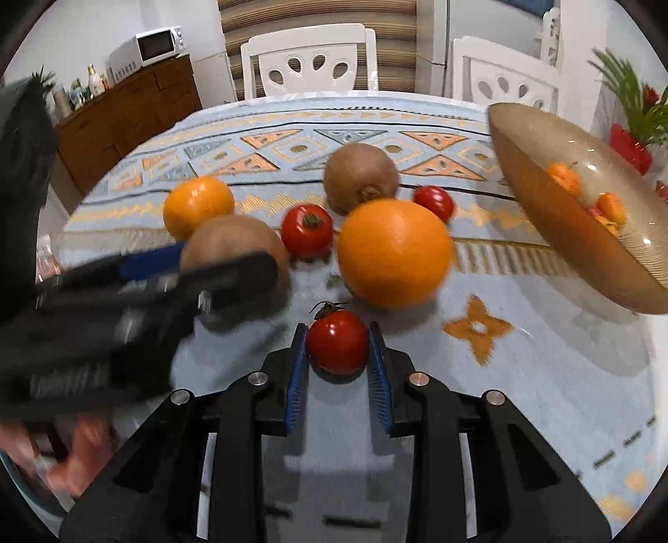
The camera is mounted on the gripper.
Input: Depth to the kiwi at <217, 242>, please. (Unit: centimetres)
Output: 11.5 cm
Input: Depth to the spot at pixel <222, 368>, please. (Unit: centimetres)
Output: 12.3 cm
Input: Depth to the cherry tomato at <338, 341>, please. (Unit: centimetres)
Output: 10.5 cm
Input: Depth to the bowl at <539, 217>, please. (Unit: centimetres)
Output: 12.5 cm
Input: Depth to the spot at pixel <191, 178>, please. (Unit: centimetres)
Output: 25.0 cm
Input: Depth to the spot at pixel <230, 84>, please. (Unit: centimetres)
Output: 144.3 cm
Input: What's the range from the camera to the spot at pixel <167, 203>, in centimetres?
Output: 15.6 cm
Input: What is the direct line distance between the bowl at <539, 217> and the spot at pixel <307, 387>, in centimetres?
Output: 17.1 cm
